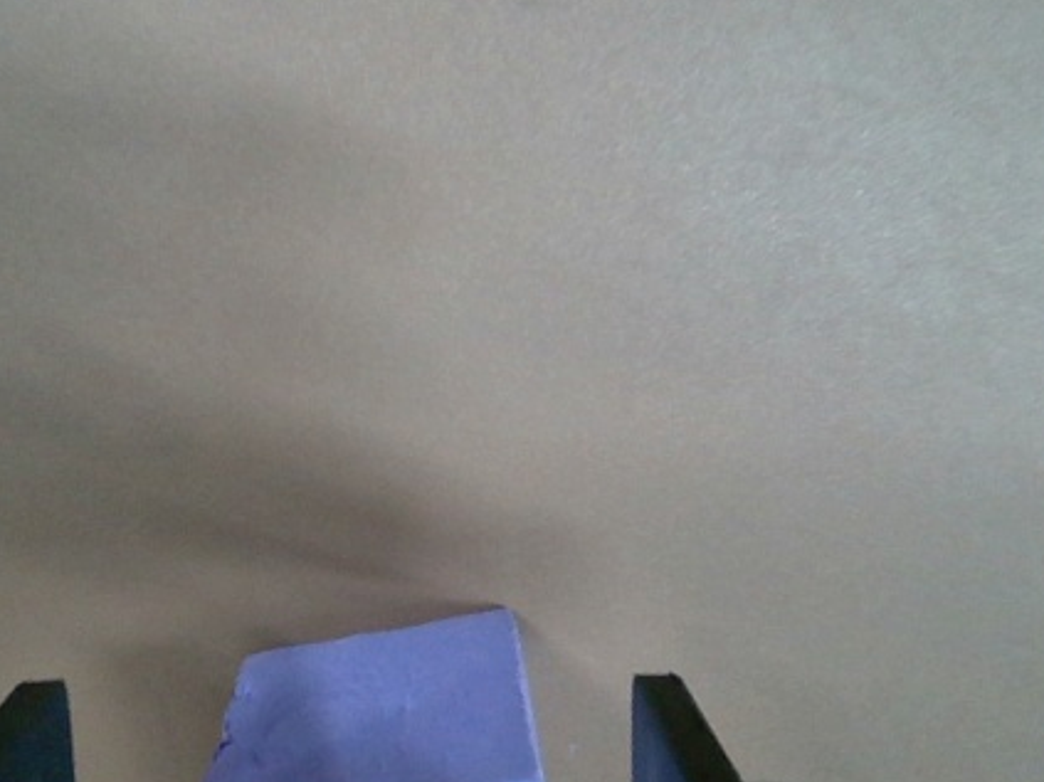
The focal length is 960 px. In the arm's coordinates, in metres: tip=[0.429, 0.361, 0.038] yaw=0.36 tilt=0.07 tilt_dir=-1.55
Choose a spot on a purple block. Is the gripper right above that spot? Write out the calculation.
Purple block: at (373, 780)
Where the gripper would land: (368, 583)
Gap right in the image ≈ 0.004 m
Gap up in the image ≈ -0.010 m
Image right, in the arm's axes = (cos(yaw), sin(yaw)) = (cos(0.36), sin(0.36)) = (0.936, 0.352)
Image up, in the arm's axes = (-sin(yaw), cos(yaw)) = (-0.352, 0.936)
Move = gap right × image right + gap up × image up = 0.004 × (0.936, 0.352) + (-0.010) × (-0.352, 0.936) = (0.007, -0.008) m
Goal = tip + move = (0.429, 0.361) + (0.007, -0.008) = (0.436, 0.353) m
Distance to move = √(0.007² + (-0.008)²) = 0.011 m
Lined up (within 0.02 m)? 0.011 < 0.02, so yes
